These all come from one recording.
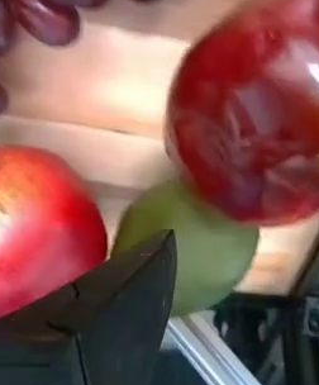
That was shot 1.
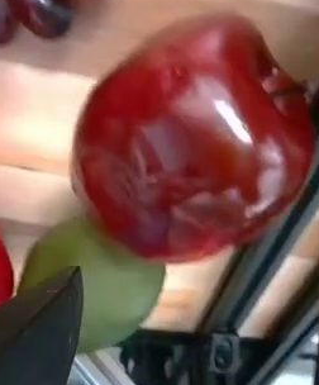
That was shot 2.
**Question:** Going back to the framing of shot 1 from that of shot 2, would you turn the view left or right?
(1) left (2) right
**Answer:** (1) left

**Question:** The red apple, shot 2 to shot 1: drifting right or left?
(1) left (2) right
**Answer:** (2) right

